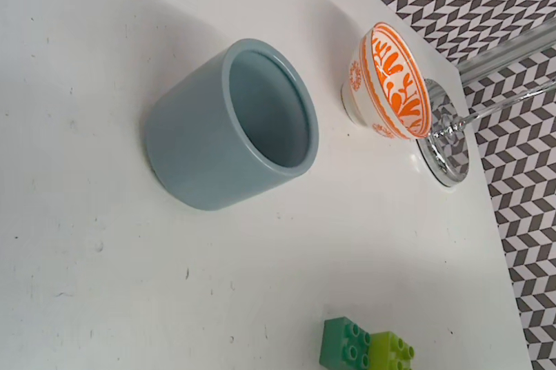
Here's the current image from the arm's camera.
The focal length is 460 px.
[request] In terms of width, is the grey-blue cup smaller than 4.7 cm? Answer yes or no.
[reply] no
[request] Camera-relative depth: does the grey-blue cup move closer or farther to get to the patterned orange-and-white bowl at x=380, y=98?
[reply] farther
[request] If the patterned orange-and-white bowl at x=380, y=98 stays put, which way does the grey-blue cup go to reach it, right or left?
[reply] right
